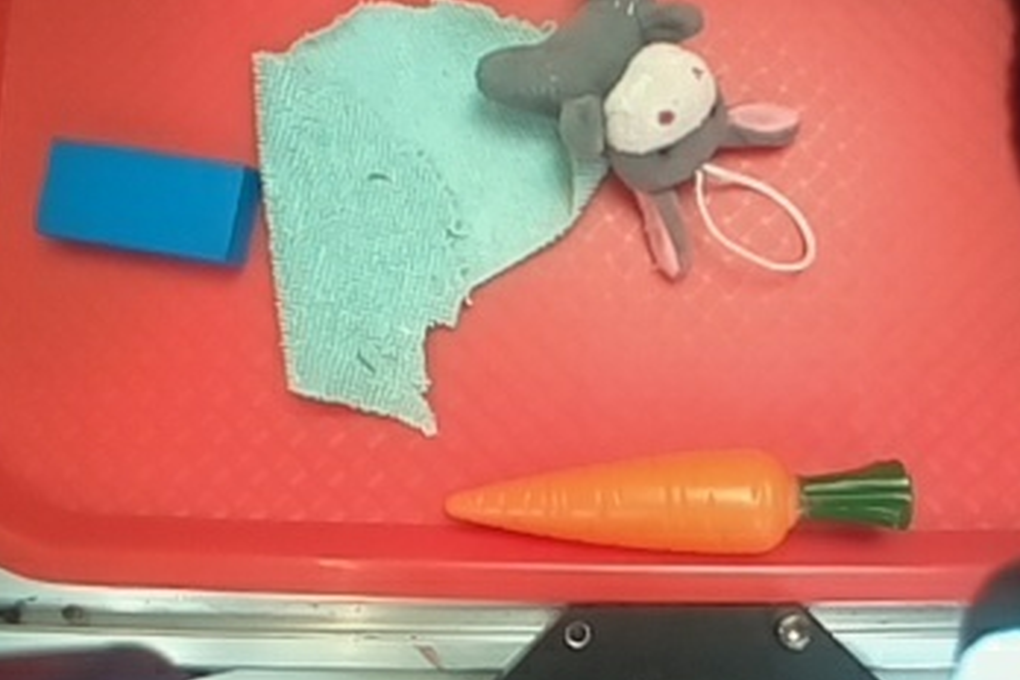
### Does the blue block located at (148, 200) span more than 68 millimeters in width? Return JSON.
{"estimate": false}

### When the rag located at (400, 197) is moved to the blue block located at (148, 200), does it go right or left in the photo? Return JSON.
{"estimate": "left"}

### Look at the rag located at (400, 197): is the carrot located at (678, 502) to its left or its right in the photo? Return JSON.
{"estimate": "right"}

